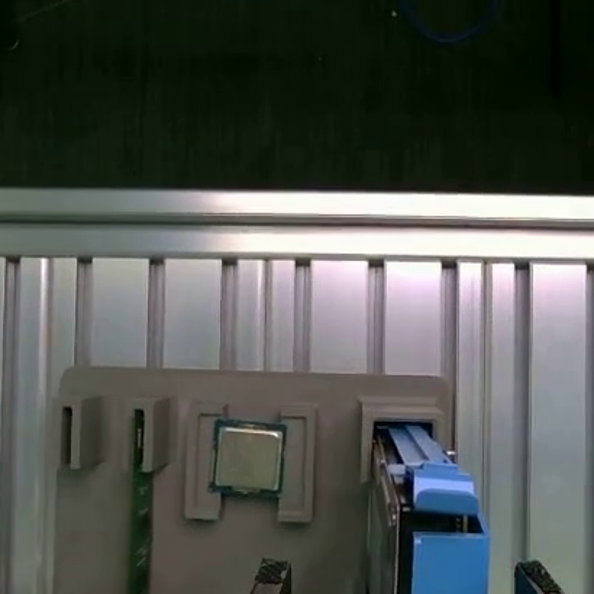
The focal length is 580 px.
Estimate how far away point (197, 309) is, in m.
0.31
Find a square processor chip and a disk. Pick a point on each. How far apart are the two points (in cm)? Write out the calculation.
Square processor chip: pixel (247, 458), depth ≈ 28.6 cm
Disk: pixel (426, 557), depth ≈ 15.1 cm
Offset across the image ≈ 7.5 cm
Depth offset = 28.6 - 15.1 = 13.5 cm
Total distance = √(offset across the image² + depth offset²) = √(7.5² + 13.5²) = 15.4 cm
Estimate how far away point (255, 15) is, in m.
1.12
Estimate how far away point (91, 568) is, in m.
0.30
